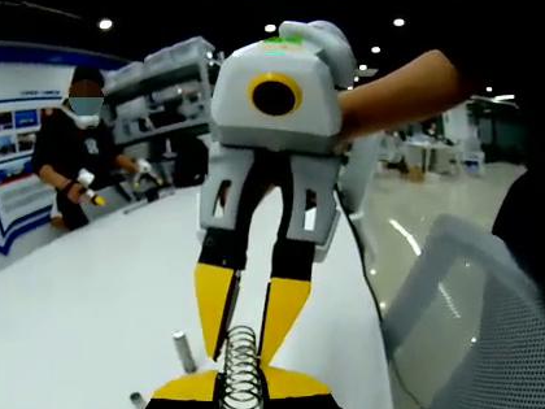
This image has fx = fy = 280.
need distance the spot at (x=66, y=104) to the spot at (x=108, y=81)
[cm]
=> ~150.2 cm.
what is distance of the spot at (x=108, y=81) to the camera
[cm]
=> ~228.4 cm.
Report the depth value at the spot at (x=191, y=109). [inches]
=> ~89.7 in.
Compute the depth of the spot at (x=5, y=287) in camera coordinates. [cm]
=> ~48.8 cm.
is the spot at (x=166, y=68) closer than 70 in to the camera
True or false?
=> False.
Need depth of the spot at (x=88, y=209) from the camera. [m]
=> ~1.208 m.
